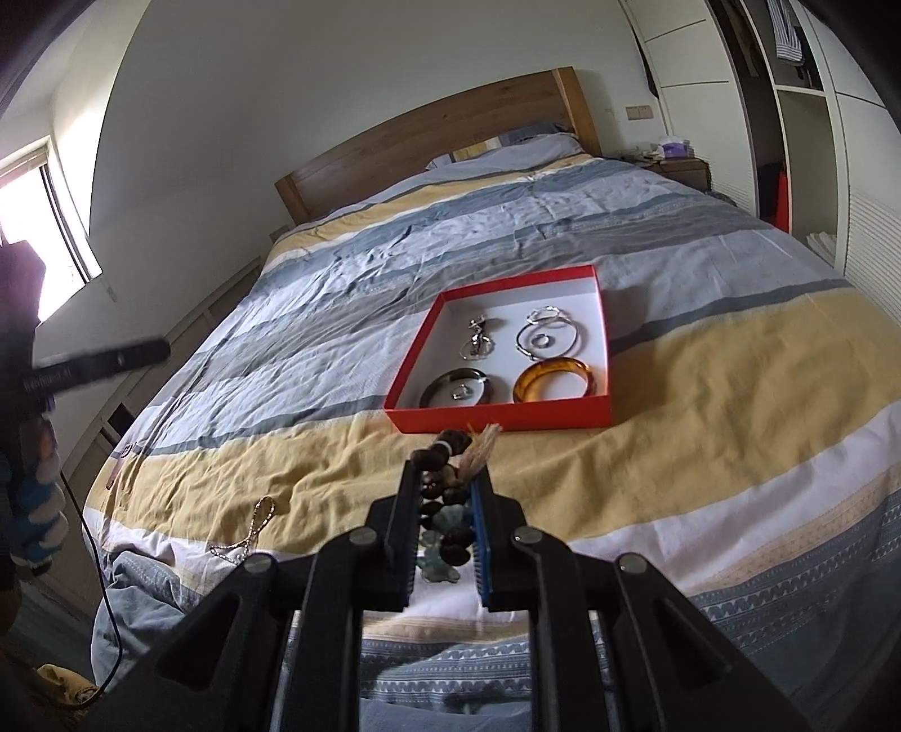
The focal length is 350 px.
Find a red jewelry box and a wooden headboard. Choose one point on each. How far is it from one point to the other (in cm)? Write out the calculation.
Red jewelry box: at (508, 300), depth ≈ 43.1 cm
Wooden headboard: at (398, 148), depth ≈ 158.1 cm
Gap across the image ≈ 120.9 cm
Depth gap = 158.1 - 43.1 = 115.0 cm
Distance = sqrt(gap across the image^2 + depth gap^2) = sqrt(120.9^2 + 115.0^2) = 166.9 cm
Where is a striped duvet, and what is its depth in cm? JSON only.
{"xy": [276, 420], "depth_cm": 44.0}
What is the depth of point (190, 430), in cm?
54.6
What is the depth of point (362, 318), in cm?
59.8
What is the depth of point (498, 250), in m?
0.62
